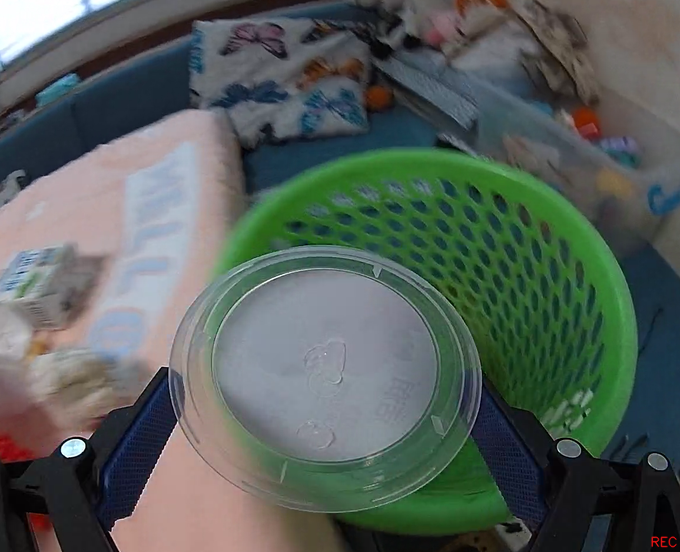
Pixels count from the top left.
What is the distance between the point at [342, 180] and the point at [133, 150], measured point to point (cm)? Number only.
34.3

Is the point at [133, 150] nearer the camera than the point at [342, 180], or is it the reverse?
point at [342, 180]

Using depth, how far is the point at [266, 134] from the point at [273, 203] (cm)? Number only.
83.9

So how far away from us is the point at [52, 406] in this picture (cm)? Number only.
14.7

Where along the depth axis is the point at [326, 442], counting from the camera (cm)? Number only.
8.9

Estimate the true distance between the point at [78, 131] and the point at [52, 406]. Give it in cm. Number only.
130.1

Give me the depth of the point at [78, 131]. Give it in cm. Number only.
98.9

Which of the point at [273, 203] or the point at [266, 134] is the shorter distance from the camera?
point at [273, 203]

